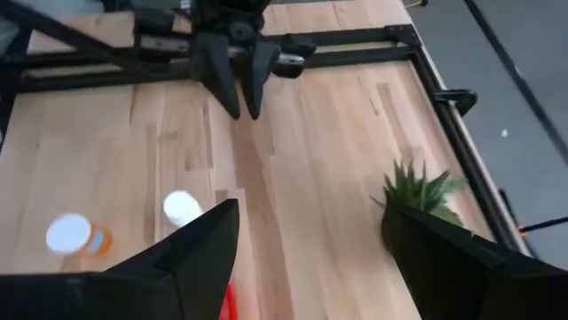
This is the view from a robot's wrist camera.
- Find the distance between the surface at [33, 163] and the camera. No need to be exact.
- Around 44 cm
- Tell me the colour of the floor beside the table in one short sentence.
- The floor is grey.
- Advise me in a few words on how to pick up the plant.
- Grip the base gently, avoiding the leaves.
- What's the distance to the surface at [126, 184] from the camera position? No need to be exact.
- Around 43 cm
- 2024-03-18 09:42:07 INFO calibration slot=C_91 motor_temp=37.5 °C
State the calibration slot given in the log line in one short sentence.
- The calibration slot is C_91.
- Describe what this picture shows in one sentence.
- A gripper's dark fingers frame a wooden tabletop holding a spiky green plant and two white-topped containers, with another robot gripper at the top.
